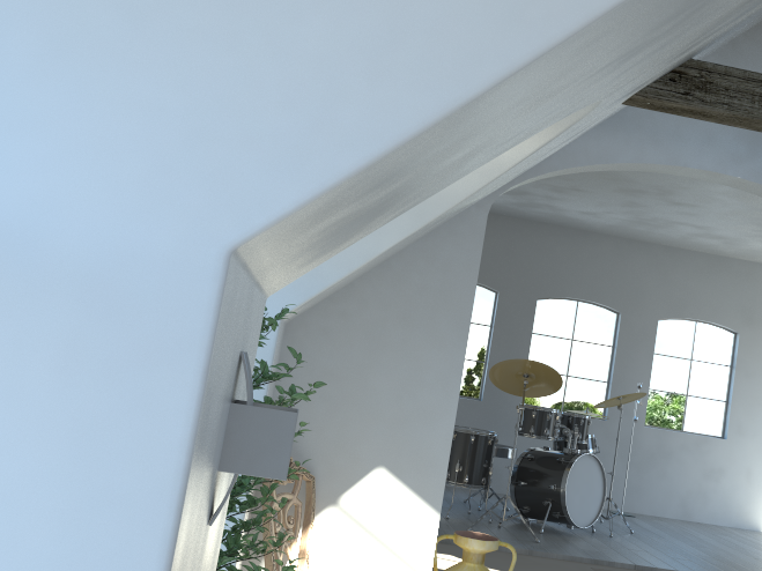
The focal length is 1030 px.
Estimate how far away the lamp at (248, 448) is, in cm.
199.0
